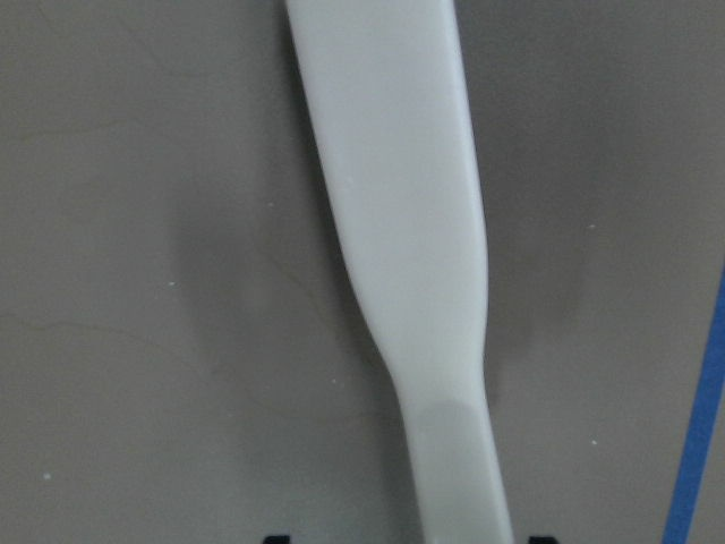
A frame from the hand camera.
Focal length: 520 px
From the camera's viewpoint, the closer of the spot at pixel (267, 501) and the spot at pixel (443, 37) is the spot at pixel (443, 37).
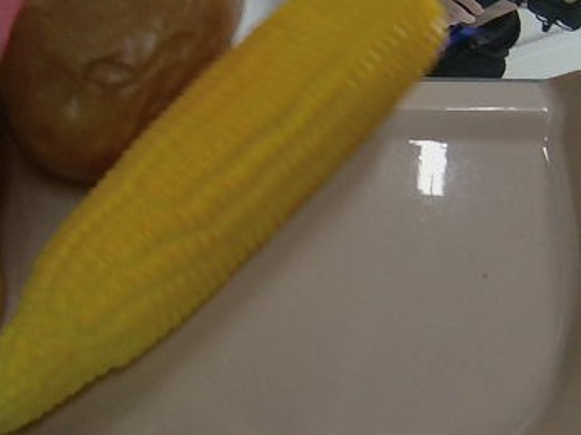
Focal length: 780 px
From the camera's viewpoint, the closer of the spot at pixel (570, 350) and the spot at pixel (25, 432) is the spot at pixel (25, 432).
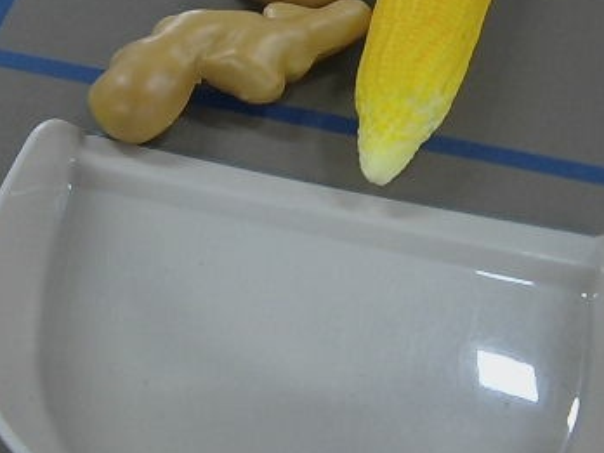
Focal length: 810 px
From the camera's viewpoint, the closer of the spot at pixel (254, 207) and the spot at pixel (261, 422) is the spot at pixel (261, 422).
